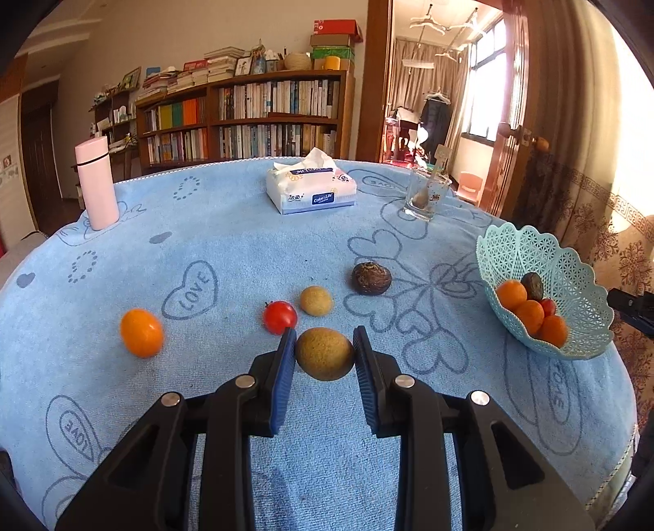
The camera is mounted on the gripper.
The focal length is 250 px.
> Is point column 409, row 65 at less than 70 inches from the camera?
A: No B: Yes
A
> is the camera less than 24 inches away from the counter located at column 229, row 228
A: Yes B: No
A
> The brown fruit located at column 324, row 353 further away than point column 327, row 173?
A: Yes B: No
B
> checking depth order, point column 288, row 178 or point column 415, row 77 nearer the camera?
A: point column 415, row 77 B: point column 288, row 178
B
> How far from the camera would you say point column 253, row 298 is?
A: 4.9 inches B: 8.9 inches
B
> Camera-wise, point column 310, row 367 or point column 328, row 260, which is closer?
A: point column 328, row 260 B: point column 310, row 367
B
